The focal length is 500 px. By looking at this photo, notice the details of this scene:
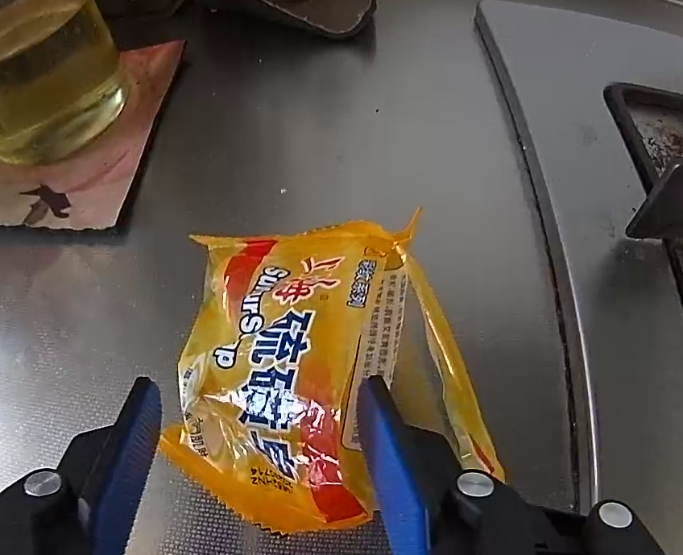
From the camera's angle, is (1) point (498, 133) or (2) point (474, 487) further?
(1) point (498, 133)

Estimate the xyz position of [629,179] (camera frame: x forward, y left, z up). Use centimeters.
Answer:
(18.5, -12.6, 4.0)

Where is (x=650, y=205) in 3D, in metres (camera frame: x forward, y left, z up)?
(0.148, -0.110, 0.024)

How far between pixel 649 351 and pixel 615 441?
3.5 cm

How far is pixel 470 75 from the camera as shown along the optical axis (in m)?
0.232

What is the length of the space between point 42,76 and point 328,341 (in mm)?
158

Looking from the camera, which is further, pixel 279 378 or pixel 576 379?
pixel 576 379

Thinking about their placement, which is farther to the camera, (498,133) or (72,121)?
(498,133)

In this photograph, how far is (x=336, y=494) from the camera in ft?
0.342

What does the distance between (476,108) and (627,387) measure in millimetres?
141

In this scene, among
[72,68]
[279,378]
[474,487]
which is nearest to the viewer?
[474,487]

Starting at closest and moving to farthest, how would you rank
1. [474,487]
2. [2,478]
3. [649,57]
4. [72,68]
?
[474,487], [2,478], [72,68], [649,57]

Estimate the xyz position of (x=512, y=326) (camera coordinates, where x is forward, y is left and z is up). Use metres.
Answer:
(0.164, -0.060, -0.017)

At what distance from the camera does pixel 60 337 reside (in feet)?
0.521

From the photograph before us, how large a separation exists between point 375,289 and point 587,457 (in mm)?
89

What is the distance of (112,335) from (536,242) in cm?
16.1

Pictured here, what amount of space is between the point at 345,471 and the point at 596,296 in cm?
10.9

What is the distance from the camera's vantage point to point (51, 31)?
0.499ft

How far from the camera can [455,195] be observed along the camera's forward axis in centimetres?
19.2

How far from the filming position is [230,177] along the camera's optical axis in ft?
0.643

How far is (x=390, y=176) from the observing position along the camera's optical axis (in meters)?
0.197

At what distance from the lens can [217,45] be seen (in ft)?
0.804

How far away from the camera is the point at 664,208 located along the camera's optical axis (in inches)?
5.82
